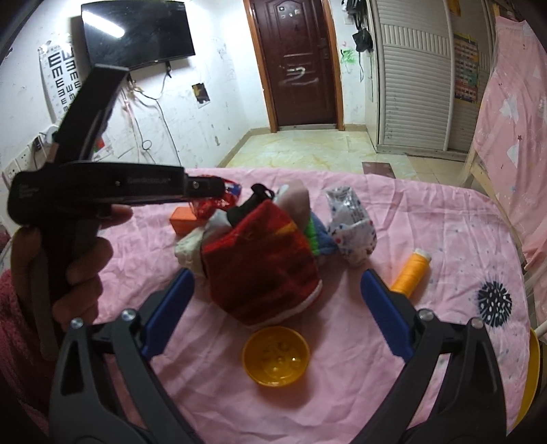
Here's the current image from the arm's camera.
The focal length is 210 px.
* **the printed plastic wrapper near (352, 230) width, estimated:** 0.030 meters
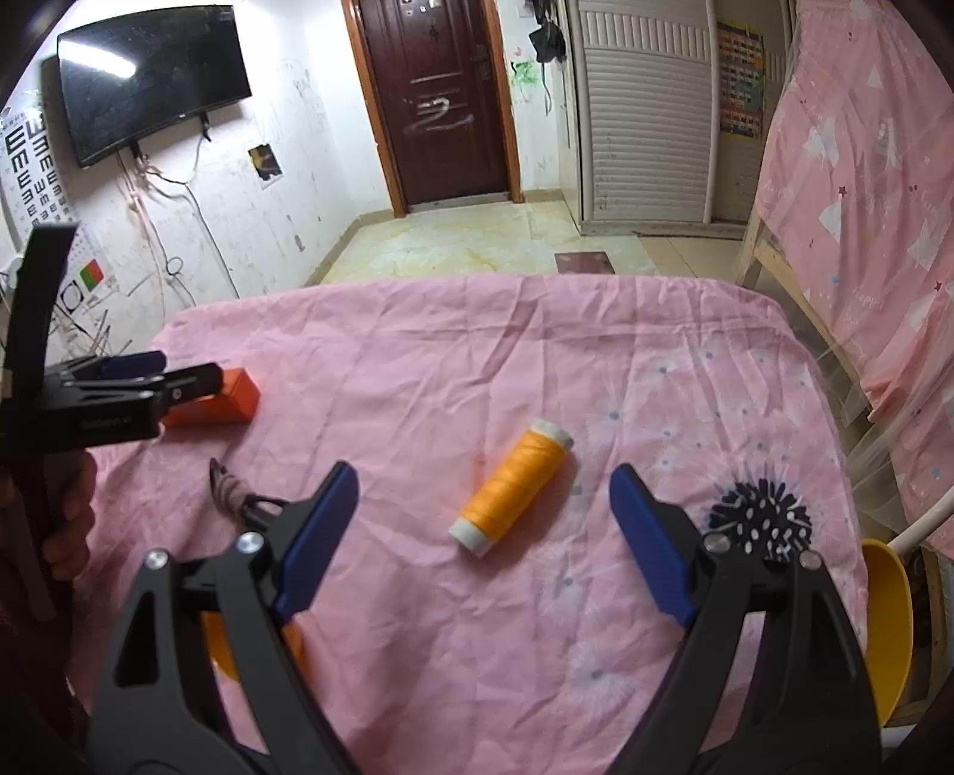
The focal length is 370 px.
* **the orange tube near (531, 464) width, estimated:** 0.018 meters
